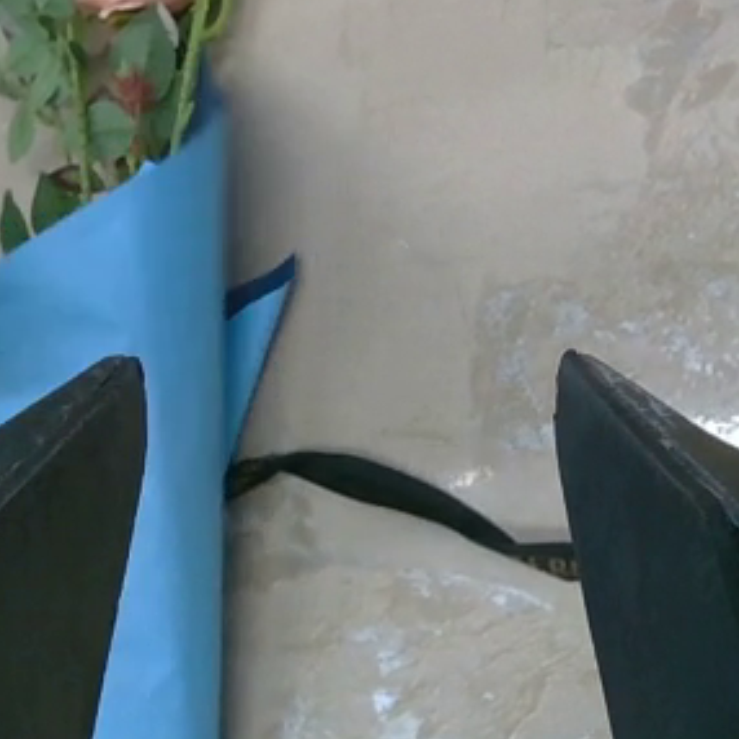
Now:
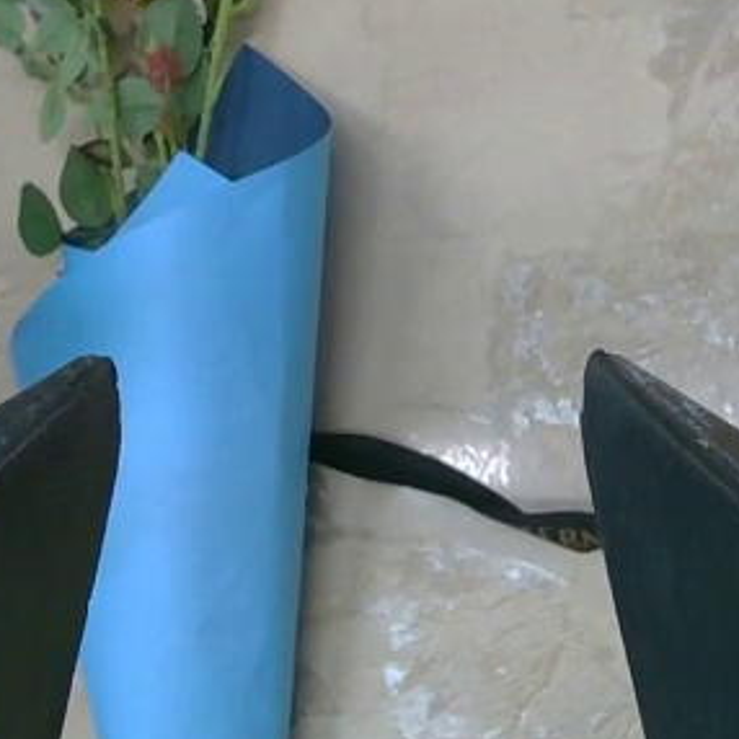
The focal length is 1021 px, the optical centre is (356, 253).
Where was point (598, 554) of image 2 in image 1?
[578, 574]
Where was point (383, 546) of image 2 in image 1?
[370, 572]
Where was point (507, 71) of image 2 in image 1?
[486, 98]
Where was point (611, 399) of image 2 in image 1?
on the gripper
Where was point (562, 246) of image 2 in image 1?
[542, 274]
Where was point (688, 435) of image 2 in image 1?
on the gripper
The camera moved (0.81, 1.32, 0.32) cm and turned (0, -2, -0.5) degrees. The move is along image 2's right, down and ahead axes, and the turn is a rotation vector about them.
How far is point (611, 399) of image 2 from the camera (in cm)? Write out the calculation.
Same point in image 1: it moves with the camera, so can't triangulate
Depth ≈ 13.2 cm
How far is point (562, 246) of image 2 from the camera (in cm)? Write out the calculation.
Same point in image 1: (542, 274)
Lens distortion: small
Corrected for the turn = (542, 274) rotated by (0, 2, 0.5) degrees = (579, 276)
Parallax in y = 276 − 246 = 30 px
Pixels from centre = 276 − 253 = 23 px
Depth = (focal length × move down − pixels from centre × move ahead) ÷ parallax = (1021 × 1.32 − 23 × 0.32) ÷ 30 = (1347.72 − 7.36) ÷ 30 = 1340.36 ÷ 30 = 44.7 cm
